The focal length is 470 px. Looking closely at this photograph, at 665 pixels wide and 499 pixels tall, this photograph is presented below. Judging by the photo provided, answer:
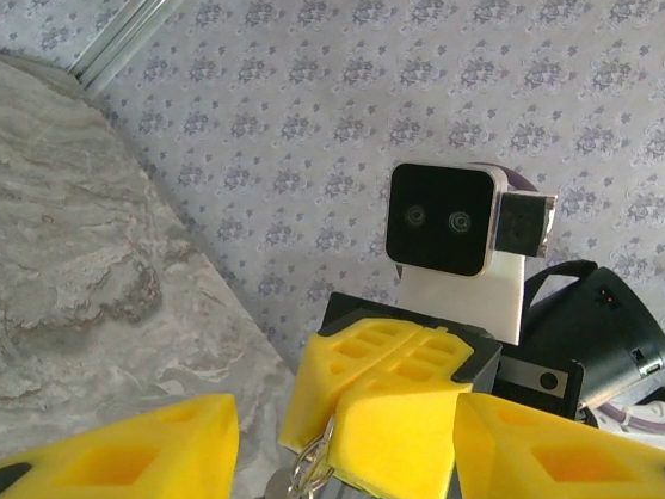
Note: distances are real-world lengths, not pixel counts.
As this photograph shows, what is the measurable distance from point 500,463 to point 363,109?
2.157 ft

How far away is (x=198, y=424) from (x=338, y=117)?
0.656 m

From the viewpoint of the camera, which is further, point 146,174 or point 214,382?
point 146,174

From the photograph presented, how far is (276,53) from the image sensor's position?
704 mm

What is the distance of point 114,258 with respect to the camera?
0.571 m

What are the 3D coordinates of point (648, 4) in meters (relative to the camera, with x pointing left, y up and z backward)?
(-0.398, 0.309, -0.581)

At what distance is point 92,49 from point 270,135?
33.4 centimetres

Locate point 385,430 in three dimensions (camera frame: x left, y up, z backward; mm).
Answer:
(-12, -41, -107)

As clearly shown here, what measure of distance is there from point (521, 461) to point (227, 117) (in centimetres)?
73.9

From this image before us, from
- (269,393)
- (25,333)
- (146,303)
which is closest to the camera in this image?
(25,333)

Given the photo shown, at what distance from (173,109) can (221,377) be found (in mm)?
440

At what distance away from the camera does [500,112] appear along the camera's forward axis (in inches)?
25.01

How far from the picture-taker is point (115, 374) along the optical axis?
18.63 inches

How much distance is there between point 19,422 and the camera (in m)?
0.372

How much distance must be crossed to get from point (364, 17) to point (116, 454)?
700 millimetres

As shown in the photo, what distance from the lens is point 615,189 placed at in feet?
2.003

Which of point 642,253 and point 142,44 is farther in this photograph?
point 142,44

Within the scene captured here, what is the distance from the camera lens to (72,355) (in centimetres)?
44.5

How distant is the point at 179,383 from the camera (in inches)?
21.21

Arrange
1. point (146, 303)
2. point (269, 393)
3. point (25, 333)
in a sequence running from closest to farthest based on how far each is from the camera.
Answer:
point (25, 333), point (146, 303), point (269, 393)

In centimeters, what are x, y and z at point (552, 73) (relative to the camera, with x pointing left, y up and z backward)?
(-29.1, 23.3, -61.4)

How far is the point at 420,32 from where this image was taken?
64.8 centimetres
